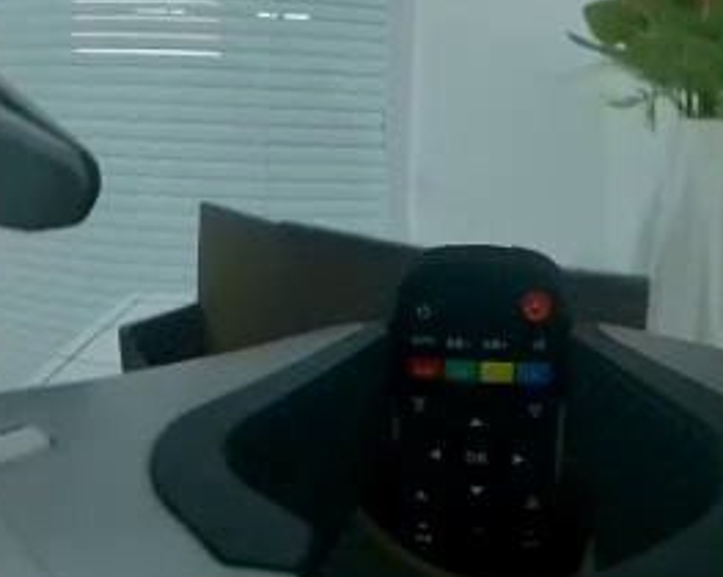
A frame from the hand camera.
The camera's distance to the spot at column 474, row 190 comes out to 48.9 cm.
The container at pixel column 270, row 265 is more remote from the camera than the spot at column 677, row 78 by 7.8 cm.
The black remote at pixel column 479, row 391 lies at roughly 10.4 cm from the camera.
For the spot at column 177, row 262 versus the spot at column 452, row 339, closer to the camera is the spot at column 452, row 339.
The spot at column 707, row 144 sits 13.2 cm from the camera.
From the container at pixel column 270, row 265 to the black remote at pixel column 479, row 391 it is 13.4 cm.
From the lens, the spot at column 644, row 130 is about 38.4 cm away.
